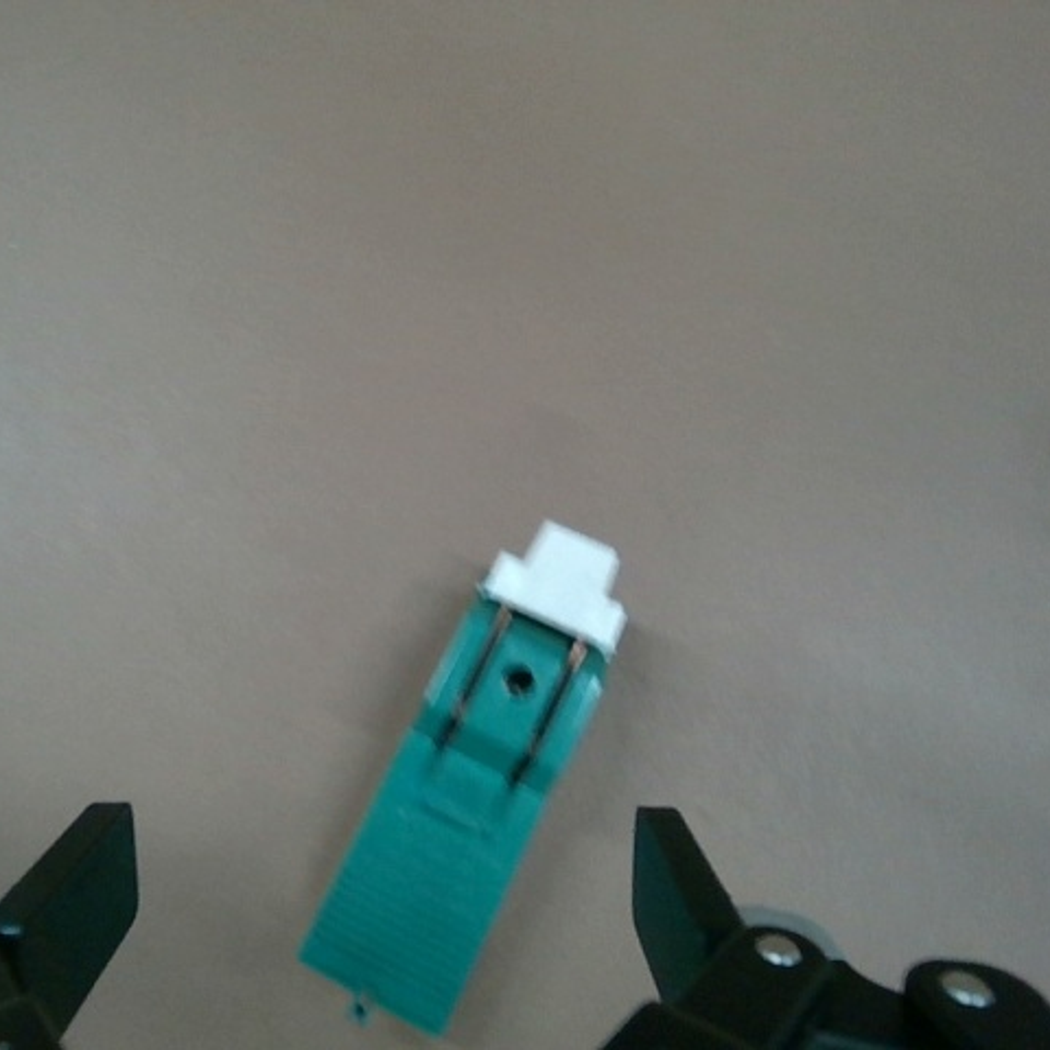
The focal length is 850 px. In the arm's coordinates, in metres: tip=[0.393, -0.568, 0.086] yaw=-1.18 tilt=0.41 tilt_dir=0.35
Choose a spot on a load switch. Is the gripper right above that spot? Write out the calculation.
Load switch: pixel (473, 827)
Going straight down, the gripper lands at: (396, 843)
Offset right in the image ≈ 0.021 m
Offset up in the image ≈ 0.003 m
Image right, in the arm's axes = (cos(yaw), sin(yaw)) = (cos(-1.18), sin(-1.18)) = (0.381, -0.925)
Image up, in the arm's axes = (-sin(yaw), cos(yaw)) = (0.925, 0.381)
Move = offset right * image right + offset up * image up = 0.021 * (0.381, -0.925) + 0.003 * (0.925, 0.381) = (0.011, -0.018) m
New position = tip + move = (0.393, -0.568) + (0.011, -0.018) = (0.404, -0.586) m
Distance to move = sqrt(0.011^2 + (-0.018)^2) = 0.021 m
Lined up (within 0.02 m)? 0.021 >= 0.02, so no
